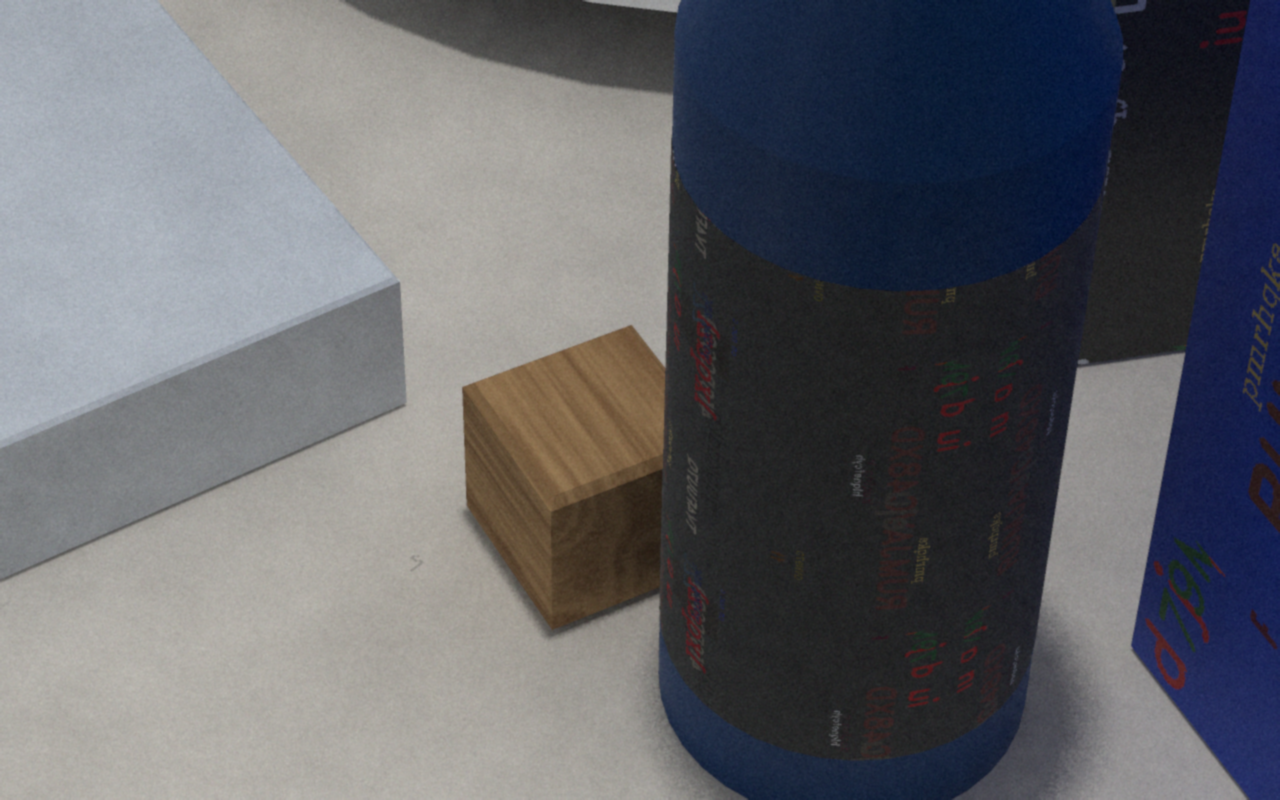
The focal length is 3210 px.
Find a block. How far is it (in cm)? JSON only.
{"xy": [572, 472], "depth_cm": 48.4}
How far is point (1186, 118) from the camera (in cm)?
50.8
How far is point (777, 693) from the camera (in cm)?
45.8
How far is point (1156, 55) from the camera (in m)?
0.497
